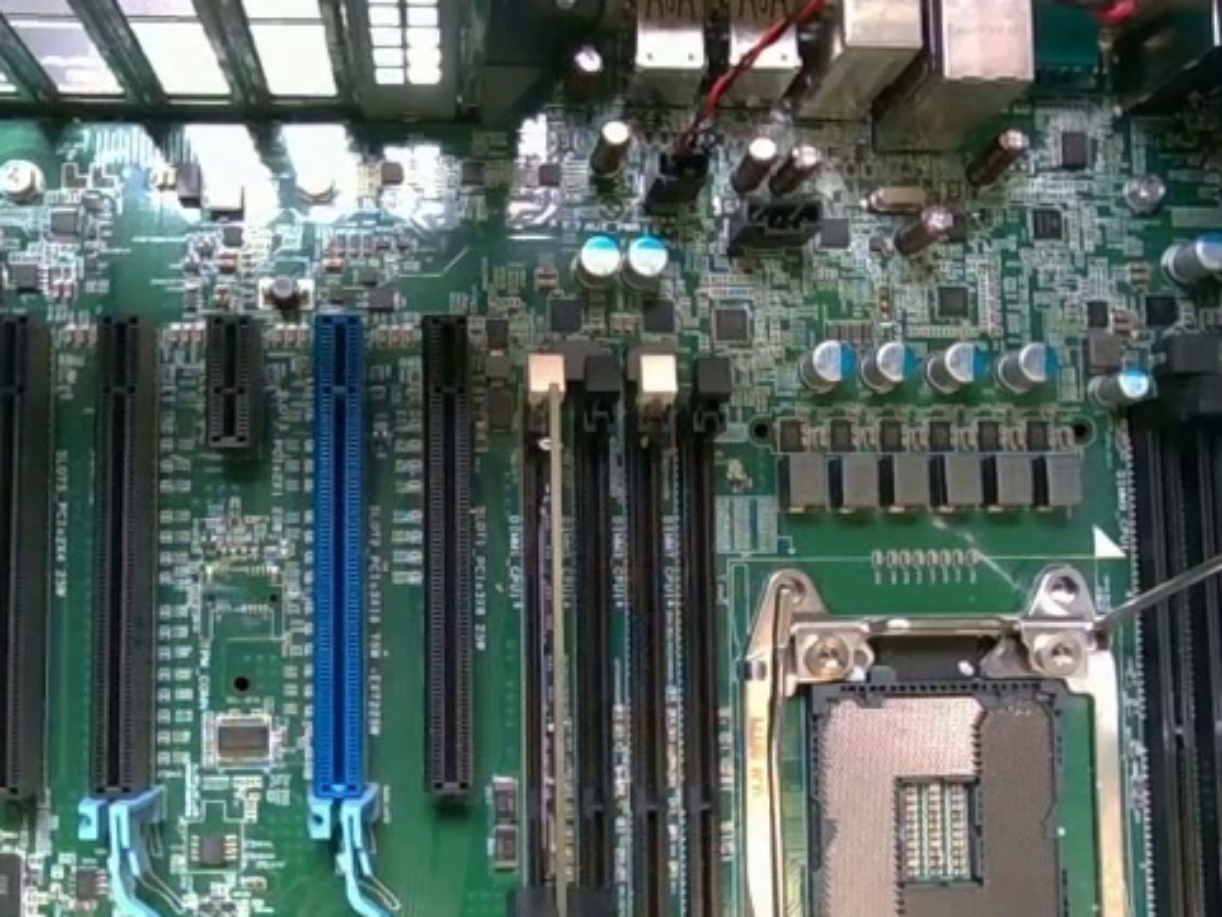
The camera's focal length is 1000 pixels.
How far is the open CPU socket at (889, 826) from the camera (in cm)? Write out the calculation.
Real size ≈ 7.7 cm
Edge pixels: (745, 826), (1124, 826)
Apparent size = 1124 - 745 = 379 px
Depth = focal length · real size / apparent size = 1000 · 7.7 / 379 = 20.3 cm
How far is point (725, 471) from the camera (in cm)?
20.0
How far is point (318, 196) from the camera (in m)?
0.200
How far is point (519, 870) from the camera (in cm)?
19.4
